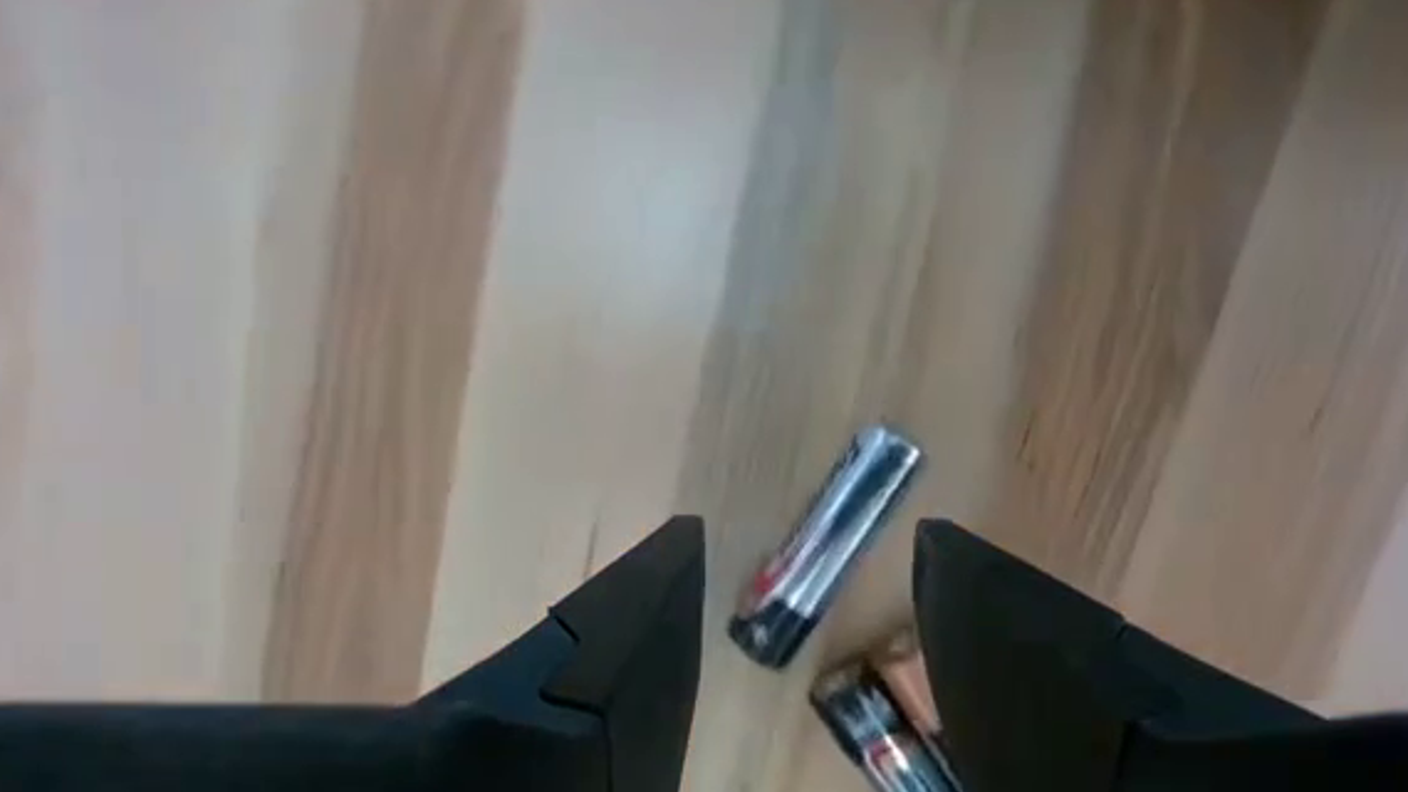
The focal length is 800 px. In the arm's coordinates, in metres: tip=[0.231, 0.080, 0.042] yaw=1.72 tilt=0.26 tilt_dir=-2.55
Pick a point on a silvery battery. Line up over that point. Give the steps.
Silvery battery: at (827, 545)
Going straight down, the gripper lands at: (823, 498)
Offset right in the picture: about 0.001 m
Offset up in the picture: about -0.009 m
Picture right, in the arm's axes = (cos(yaw), sin(yaw)) = (cos(1.72), sin(1.72)) = (-0.149, 0.989)
Picture up, in the arm's axes = (-sin(yaw), cos(yaw)) = (-0.989, -0.149)
Move = offset right * picture right + offset up * picture up = 0.001 * (-0.149, 0.989) + (-0.009) * (-0.989, -0.149) = (0.009, 0.002) m
Goal = tip + move = (0.231, 0.080) + (0.009, 0.002) = (0.240, 0.082) m
Distance to move = sqrt(0.009^2 + 0.002^2) = 0.009 m
Lined up to begin with (within 0.02 m)? 0.009 < 0.02, so yes
